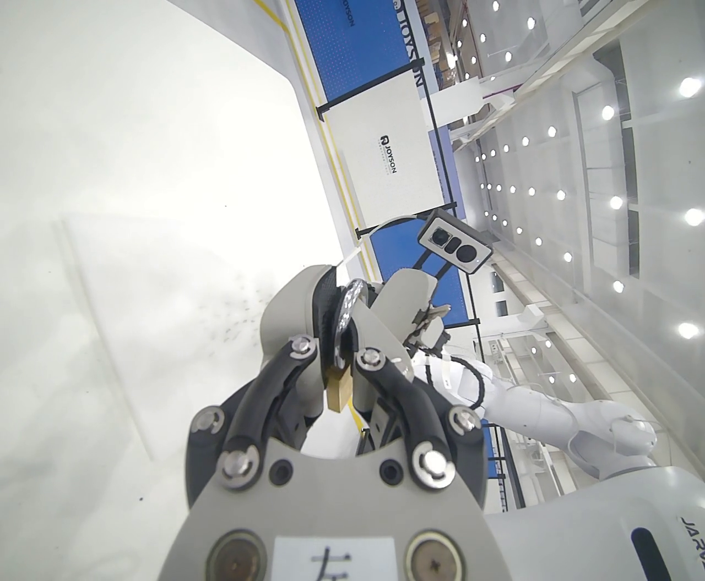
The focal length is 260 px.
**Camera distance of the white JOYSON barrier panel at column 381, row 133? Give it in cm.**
255.8 cm.

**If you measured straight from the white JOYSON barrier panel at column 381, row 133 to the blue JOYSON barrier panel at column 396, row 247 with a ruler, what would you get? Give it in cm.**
117.2 cm.

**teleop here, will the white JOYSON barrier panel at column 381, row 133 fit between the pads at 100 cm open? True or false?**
True.

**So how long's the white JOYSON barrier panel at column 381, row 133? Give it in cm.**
125.2 cm.

